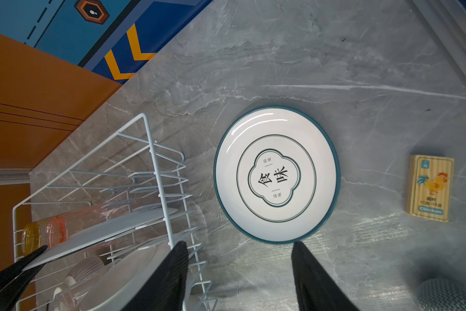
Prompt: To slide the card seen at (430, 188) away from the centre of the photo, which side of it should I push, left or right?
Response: Left.

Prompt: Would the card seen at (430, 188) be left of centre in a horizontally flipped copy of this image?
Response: Yes.

